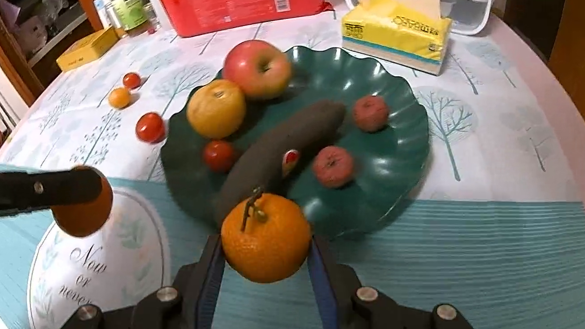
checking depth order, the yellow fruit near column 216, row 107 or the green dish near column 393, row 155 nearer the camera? The green dish.
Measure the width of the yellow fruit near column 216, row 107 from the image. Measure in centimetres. 5.5 centimetres.
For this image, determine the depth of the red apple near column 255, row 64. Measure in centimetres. 24.7 centimetres.
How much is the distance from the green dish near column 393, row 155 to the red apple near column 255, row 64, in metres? 0.149 metres.
